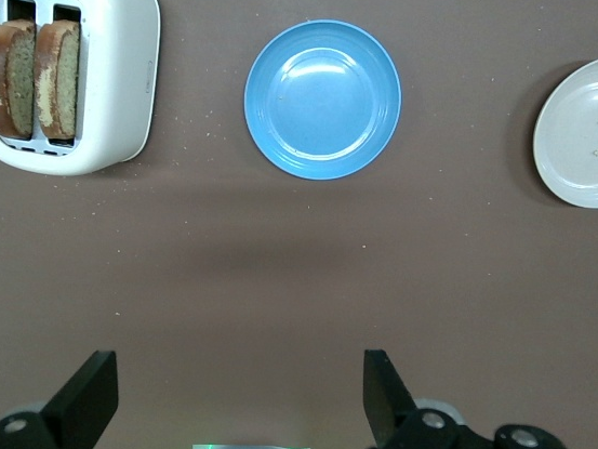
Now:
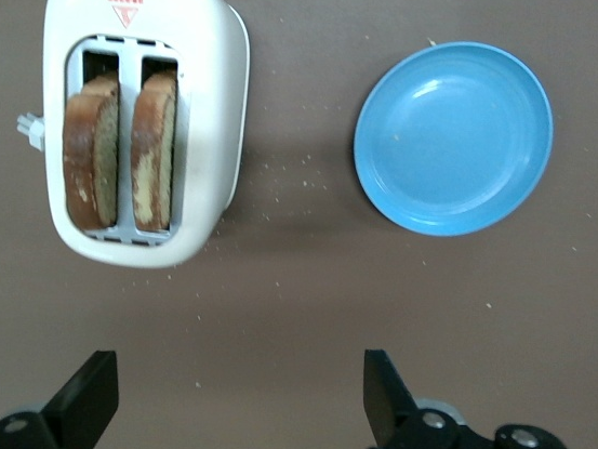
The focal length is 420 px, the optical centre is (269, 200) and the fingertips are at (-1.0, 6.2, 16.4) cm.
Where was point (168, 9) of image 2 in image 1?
out of view
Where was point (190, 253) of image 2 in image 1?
[91, 163]
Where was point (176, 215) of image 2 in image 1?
[79, 131]
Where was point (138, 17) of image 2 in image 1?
out of view
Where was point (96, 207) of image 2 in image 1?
[10, 112]
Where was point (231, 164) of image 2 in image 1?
[139, 107]
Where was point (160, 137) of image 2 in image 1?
[57, 58]
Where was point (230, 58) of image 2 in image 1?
[126, 12]
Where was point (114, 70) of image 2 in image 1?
[33, 15]
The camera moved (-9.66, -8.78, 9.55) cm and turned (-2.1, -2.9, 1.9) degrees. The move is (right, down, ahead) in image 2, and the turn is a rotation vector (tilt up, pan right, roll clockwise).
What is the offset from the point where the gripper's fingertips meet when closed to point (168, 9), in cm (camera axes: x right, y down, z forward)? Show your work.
Same point in image 1: out of view, so can't triangulate
Depth by eye ~ 27.3 cm
Right of the camera = (x - centre x) * depth / focal length = (168 - 269) * 27.3 / 420 = -6.6 cm
Down from the camera = (y - centre y) * depth / focal length = (9 - 200) * 27.3 / 420 = -12.4 cm
From the fingertips = (right, down, depth) - fingertips = (-6.6, -12.4, 27.3) - (-1.0, 6.2, 16.4) = (-5.6, -18.6, 10.9) cm
Between the fingers? no
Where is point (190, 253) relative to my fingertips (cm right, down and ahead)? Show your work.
Same point in image 1: (91, 163)
Lens distortion: small
With the camera's turn undone = (91, 163) rotated by (2.1, 2.9, -1.9) degrees = (114, 154)
Parallax in y = 154 - 253 = -99 px
Pixels from centre = 154 - 200 = -46 px
Depth = (focal length * move down - pixels from centre * move ahead) / parallax = (420 * (-8.78) - (-46) * 9.55) / (-99) = (-3687.6 - (-439.3)) / (-99) = -3248.3 / (-99) = 32.8 cm
Right of the camera = (x - centre x) * depth / focal length = (190 - 269) * 32.8 / 420 = -6.2 cm
Down from the camera = (y - centre y) * depth / focal length = (253 - 200) * 32.8 / 420 = 4.1 cm
From the fingertips = (right, down, depth) - fingertips = (-6.2, 4.1, 32.8) - (-1.0, 6.2, 16.4) = (-5.2, -2.1, 16.4) cm
Between the fingers? no
